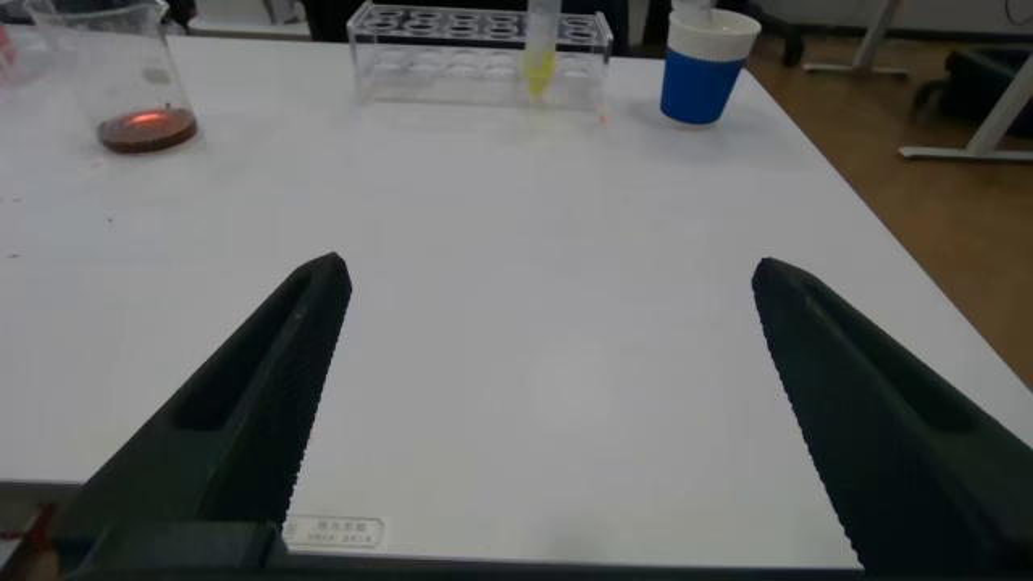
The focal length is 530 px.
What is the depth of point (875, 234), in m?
0.39
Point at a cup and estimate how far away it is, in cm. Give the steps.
Position in the image: (707, 49)
Opposite edges: (667, 62), (739, 70)
Size in the image = sqrt((739 - 667)**2 + (70 - 62)**2) = 72 px
Physical size ~ 6.3 cm
Depth = focal length * physical size / size in the image = 530 * 6.3 / 72 = 46.4 cm
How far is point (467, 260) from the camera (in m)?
0.34
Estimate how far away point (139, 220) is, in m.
0.36
